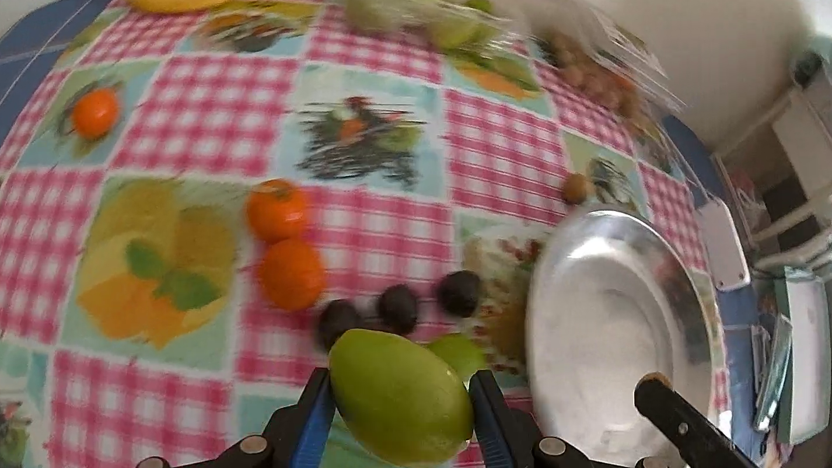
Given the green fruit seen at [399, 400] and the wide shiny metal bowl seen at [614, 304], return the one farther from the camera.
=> the wide shiny metal bowl
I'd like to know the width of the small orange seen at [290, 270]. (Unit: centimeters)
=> 3.2 centimeters
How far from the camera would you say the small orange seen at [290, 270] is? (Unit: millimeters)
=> 168 millimeters
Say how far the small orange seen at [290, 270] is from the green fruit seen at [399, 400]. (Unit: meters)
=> 0.094 meters
